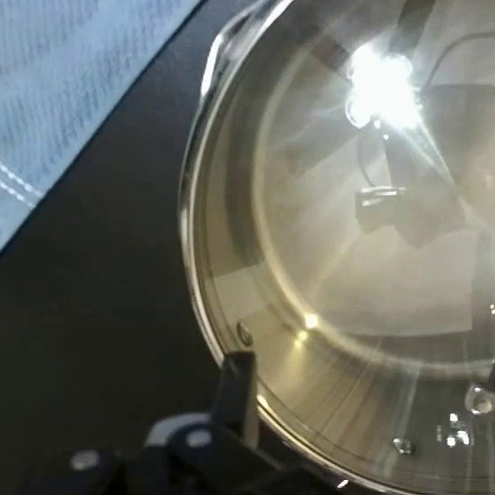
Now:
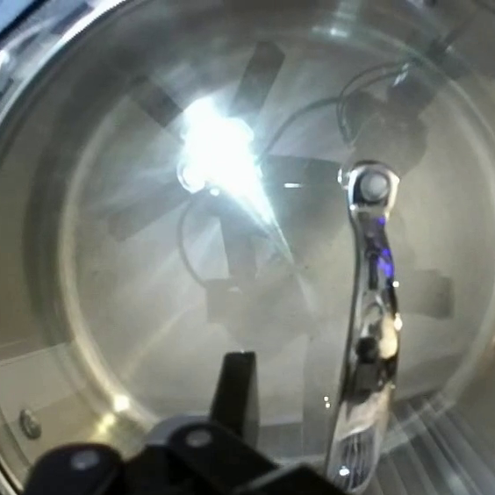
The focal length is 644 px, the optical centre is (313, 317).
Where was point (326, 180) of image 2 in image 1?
[483, 103]
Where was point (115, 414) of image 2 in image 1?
[306, 330]
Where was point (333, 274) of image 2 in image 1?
[492, 193]
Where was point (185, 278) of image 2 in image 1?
[357, 204]
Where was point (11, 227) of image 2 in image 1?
[219, 175]
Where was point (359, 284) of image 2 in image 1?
out of view
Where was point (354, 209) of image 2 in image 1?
out of view
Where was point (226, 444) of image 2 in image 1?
on the gripper
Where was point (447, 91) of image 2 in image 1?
out of view
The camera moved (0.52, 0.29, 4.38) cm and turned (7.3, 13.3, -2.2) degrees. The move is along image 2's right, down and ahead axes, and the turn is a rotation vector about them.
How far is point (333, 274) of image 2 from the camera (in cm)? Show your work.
Match in image 1: (492, 193)
Lens distortion: small
Without the rotation = (492, 193) rotated by (-7.3, -13.3, 2.2) degrees = (339, 284)
Parallax in y = 284 - 274 = 10 px
Pixels from centre = 284 - 317 = -33 px
Depth = (focal length * move down - pixels from centre * move ahead) / parallax = (644 * 0.29 - (-33) * 4.38) / 10 = (186.76 - (-144.54)) / 10 = 331.3 / 10 = 33.1 cm
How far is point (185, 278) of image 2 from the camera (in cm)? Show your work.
Match in image 1: (357, 204)
Lens distortion: small
Without the rotation = (357, 204) rotated by (-7.3, -13.3, 2.2) degrees = (210, 286)
Parallax in x = 210 - 185 = 25 px
Pixels from centre = 210 - 313 = -103 px
Depth = (focal length * move right - pixels from centre * move ahead) / parallax = (644 * 0.52 - (-103) * 4.38) / 25 = (334.88 - (-451.14)) / 25 = 786.02 / 25 = 31.4 cm
